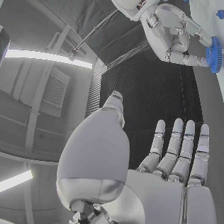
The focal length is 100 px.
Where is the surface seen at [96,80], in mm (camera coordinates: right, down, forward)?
(-343, -547, 2078)

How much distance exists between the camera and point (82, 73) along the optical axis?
233.0 centimetres

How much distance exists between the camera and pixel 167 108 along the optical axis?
750 mm

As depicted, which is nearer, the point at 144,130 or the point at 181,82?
the point at 181,82

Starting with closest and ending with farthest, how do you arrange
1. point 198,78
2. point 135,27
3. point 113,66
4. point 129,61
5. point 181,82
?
point 198,78, point 181,82, point 135,27, point 129,61, point 113,66

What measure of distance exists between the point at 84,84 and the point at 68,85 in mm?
440

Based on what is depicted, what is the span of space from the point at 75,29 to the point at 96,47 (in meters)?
0.420

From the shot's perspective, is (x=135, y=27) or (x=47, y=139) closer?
(x=135, y=27)

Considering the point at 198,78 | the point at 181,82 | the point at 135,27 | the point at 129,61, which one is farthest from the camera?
the point at 129,61

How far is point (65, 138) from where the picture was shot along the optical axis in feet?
7.576

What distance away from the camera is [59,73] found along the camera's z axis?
228.7cm

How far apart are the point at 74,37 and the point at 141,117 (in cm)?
270.0

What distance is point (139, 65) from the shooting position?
1120mm

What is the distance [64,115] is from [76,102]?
415mm

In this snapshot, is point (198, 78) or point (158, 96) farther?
point (158, 96)

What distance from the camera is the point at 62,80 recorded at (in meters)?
2.314

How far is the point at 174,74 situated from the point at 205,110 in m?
0.569

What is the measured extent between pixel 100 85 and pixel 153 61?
3.451 ft

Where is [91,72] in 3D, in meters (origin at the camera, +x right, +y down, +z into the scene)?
(-0.517, -0.773, 2.325)

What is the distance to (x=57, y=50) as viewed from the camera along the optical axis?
216.5 cm

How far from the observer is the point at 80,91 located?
231.0 centimetres

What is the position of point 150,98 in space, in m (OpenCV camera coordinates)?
(0.386, -0.115, 0.912)

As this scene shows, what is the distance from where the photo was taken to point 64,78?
2345 millimetres
